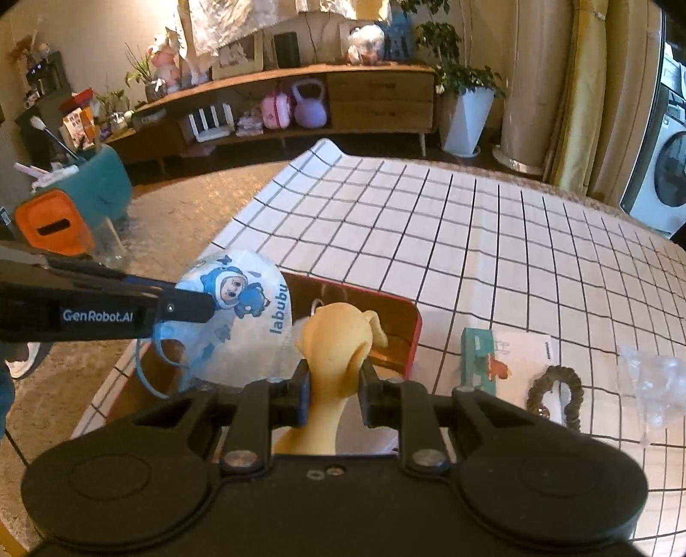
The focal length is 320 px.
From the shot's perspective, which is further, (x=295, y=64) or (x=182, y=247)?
(x=295, y=64)

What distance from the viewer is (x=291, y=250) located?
1.210 feet

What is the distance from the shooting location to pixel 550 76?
960 millimetres

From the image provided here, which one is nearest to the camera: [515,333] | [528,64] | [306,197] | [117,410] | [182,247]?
[117,410]

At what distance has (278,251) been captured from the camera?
1.210ft

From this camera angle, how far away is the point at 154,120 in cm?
146.1

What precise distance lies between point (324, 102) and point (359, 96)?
0.179 meters

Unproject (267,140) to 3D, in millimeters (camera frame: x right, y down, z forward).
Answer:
(-412, -910, 1730)

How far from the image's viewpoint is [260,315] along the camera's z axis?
199 mm

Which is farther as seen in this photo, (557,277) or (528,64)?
(528,64)

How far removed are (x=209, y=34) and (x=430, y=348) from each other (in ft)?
6.203

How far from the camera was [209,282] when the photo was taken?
0.602 ft

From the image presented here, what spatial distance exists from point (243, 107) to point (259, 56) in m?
0.329

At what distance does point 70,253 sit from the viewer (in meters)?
0.391

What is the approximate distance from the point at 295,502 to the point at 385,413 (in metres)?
0.052

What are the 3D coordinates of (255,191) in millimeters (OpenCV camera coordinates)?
(-126, -157, 469)

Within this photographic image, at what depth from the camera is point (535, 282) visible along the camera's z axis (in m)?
0.304

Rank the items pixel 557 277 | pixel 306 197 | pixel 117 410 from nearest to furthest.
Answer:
pixel 117 410, pixel 557 277, pixel 306 197

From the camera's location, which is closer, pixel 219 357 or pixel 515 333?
pixel 219 357

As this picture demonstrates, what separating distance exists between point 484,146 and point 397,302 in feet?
5.787

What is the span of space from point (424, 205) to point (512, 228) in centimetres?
12.5

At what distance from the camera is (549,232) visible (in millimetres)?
359

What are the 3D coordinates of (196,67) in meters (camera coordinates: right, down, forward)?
(-0.814, -1.305, 1.380)
